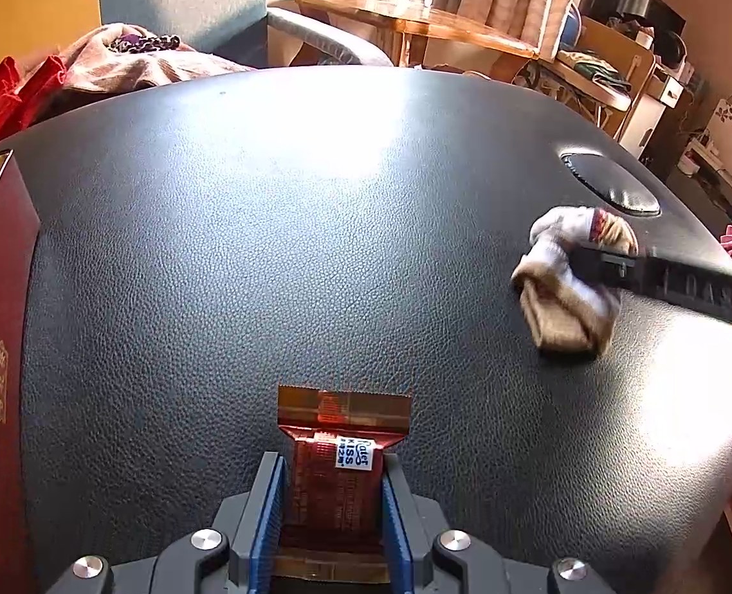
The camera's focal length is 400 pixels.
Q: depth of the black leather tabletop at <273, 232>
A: 199 millimetres
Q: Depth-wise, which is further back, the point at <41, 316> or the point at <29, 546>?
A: The point at <41, 316>
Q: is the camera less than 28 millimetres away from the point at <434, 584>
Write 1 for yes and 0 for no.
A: 0
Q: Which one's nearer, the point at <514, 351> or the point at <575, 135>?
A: The point at <514, 351>
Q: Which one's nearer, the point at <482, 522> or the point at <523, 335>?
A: The point at <482, 522>
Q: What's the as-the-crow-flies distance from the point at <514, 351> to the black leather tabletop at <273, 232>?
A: 133 millimetres
